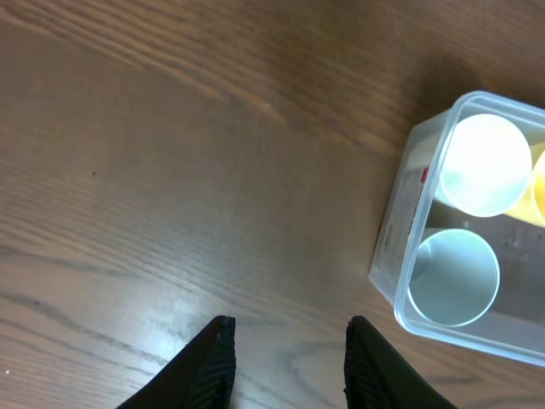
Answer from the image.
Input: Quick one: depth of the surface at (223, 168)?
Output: 348 mm
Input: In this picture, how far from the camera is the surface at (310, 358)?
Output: 367 mm
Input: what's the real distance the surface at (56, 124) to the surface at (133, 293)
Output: 168 mm
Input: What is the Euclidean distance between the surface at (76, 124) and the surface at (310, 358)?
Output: 313 mm
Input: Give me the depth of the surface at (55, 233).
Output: 340 mm
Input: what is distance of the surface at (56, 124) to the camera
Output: 334 mm
